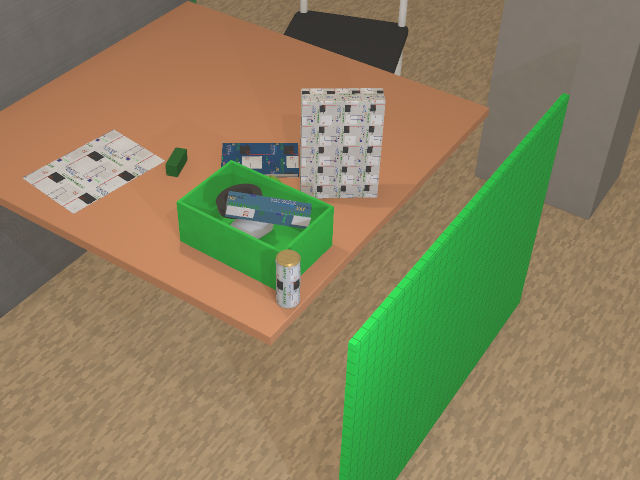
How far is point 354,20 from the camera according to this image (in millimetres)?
3476

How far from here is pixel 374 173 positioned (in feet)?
7.463

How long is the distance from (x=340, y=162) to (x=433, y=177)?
1.326 m

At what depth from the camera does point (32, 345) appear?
2.825 m

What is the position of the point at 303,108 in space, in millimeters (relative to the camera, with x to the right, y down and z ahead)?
(-38, -305, 2136)

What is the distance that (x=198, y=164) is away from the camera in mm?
2410

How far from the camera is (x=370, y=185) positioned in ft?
7.543

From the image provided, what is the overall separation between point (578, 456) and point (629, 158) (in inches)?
59.16

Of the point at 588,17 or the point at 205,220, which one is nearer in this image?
the point at 205,220

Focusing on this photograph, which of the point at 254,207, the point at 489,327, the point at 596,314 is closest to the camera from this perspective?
the point at 254,207

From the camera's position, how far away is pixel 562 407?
2.699m

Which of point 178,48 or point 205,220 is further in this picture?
point 178,48

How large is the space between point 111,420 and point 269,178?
0.925 metres

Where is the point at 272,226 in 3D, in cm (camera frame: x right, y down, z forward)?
(-11.2, -3.2, 217.0)

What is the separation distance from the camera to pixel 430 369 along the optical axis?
2.355 m

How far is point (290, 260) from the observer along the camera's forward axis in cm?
194.5

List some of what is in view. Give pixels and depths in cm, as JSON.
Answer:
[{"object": "box", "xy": [341, 141], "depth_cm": 220.5}]

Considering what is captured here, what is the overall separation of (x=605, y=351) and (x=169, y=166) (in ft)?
4.845
